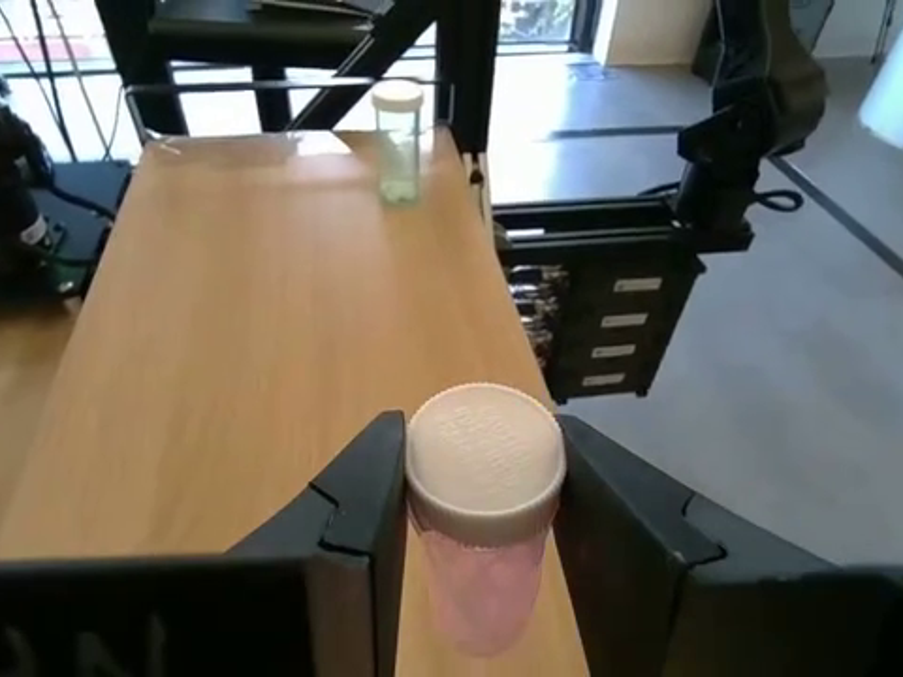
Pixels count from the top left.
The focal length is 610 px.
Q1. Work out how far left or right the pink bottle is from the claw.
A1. 0.1 centimeters to the left.

